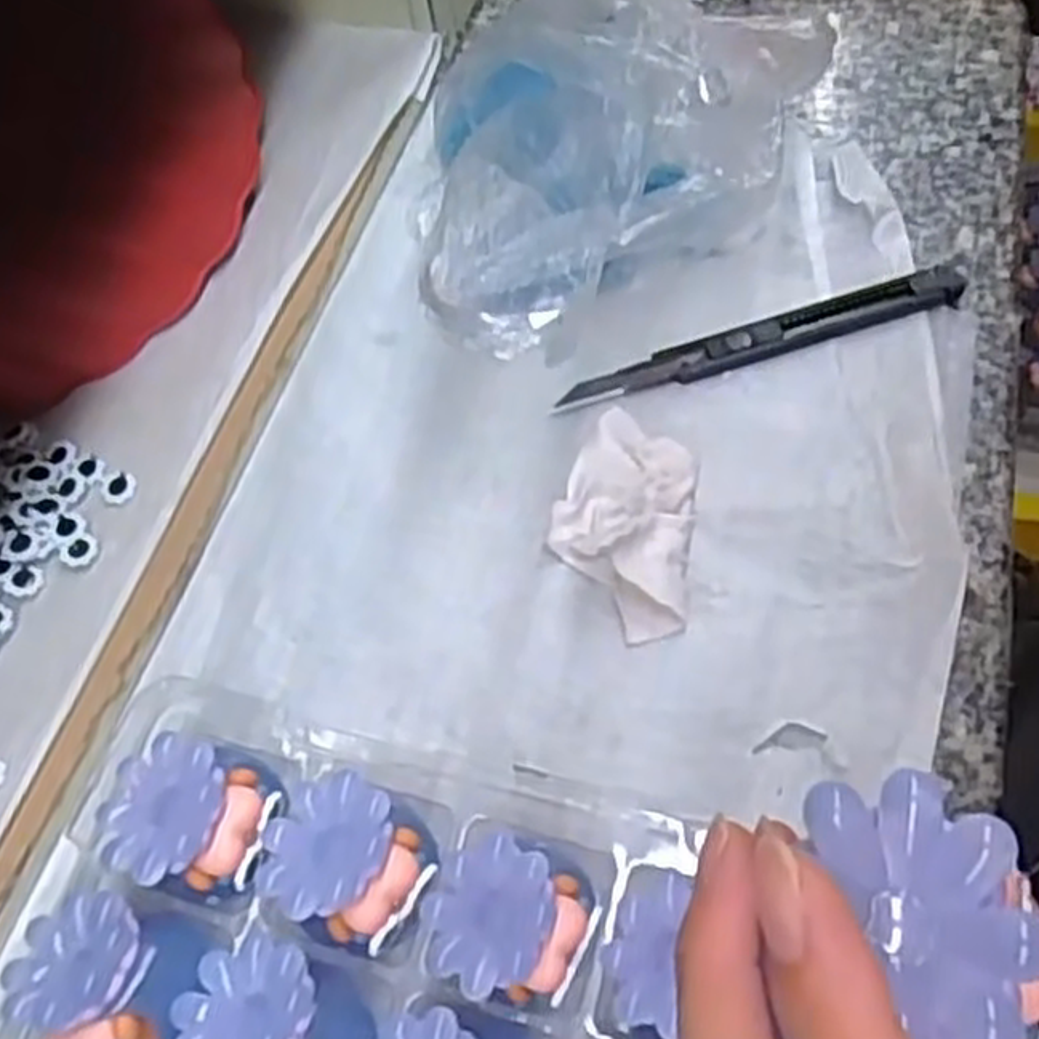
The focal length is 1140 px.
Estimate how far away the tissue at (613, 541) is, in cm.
39.0
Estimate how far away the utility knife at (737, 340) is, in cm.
42.9
